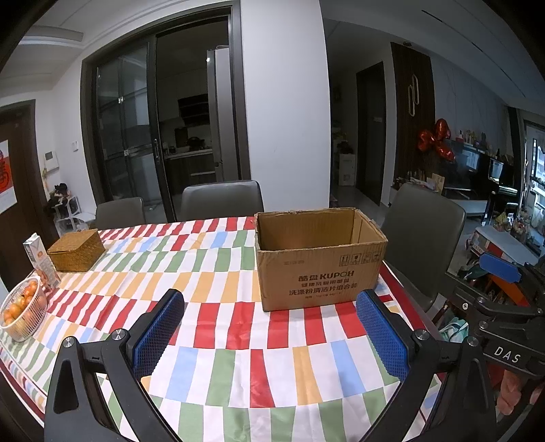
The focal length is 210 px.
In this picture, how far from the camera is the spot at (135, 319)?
0.367 meters, roughly.
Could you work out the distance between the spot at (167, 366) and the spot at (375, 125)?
approx 3.396 meters
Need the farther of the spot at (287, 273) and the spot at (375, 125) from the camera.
Looks like the spot at (375, 125).
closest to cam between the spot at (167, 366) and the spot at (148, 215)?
The spot at (167, 366) is closer to the camera.
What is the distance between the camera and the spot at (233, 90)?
1.210 meters.
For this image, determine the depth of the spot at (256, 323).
The spot at (256, 323) sits about 0.373 meters away.
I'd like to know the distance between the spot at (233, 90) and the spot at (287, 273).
~1.398 meters
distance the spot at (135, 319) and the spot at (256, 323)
Roughly 0.274 meters in a straight line.
